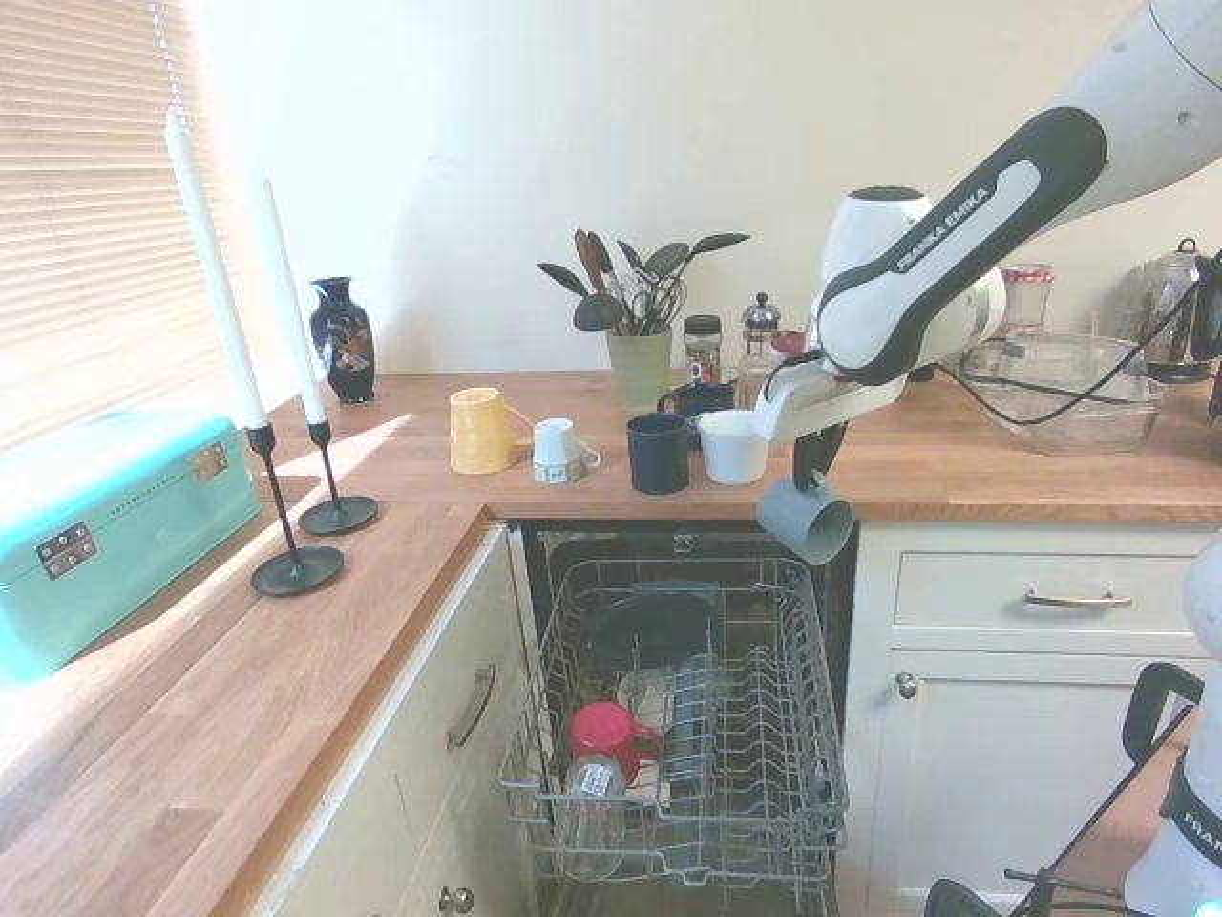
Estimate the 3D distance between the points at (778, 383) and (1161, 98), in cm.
37.7
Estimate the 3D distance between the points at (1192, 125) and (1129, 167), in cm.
3.6
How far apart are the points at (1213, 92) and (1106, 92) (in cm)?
5.5
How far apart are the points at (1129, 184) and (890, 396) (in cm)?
38.7
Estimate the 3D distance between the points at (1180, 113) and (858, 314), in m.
0.23
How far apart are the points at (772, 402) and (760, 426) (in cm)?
3.3
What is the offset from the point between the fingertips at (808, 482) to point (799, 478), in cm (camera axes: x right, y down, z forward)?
-1.4, -0.5, -0.9
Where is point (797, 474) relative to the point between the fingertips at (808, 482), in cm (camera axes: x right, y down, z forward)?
-1.6, -0.9, -0.9
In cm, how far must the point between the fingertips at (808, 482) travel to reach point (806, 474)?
3.0
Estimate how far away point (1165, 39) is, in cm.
45.8
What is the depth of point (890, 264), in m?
0.59
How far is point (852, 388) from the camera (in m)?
0.82
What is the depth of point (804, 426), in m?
0.81
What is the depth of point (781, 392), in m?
0.77
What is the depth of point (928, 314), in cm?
58.1
